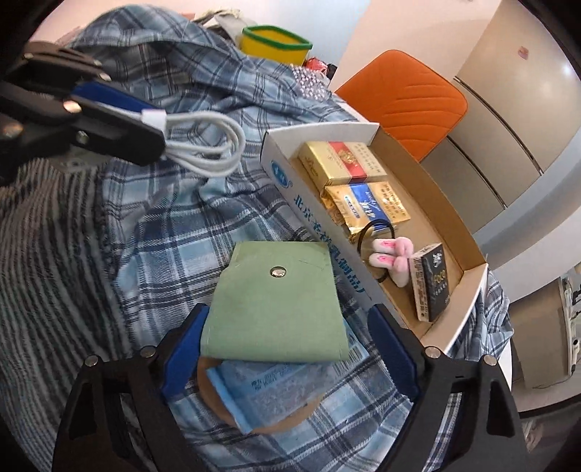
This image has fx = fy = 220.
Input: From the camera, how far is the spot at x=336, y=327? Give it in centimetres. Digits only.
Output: 10.1
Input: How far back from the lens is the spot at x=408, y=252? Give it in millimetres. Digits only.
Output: 173
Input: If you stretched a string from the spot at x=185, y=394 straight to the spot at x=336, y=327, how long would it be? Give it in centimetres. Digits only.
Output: 10.0
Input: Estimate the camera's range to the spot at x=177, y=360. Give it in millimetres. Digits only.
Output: 69
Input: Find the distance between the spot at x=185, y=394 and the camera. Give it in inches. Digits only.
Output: 4.0
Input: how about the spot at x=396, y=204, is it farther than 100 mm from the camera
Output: Yes
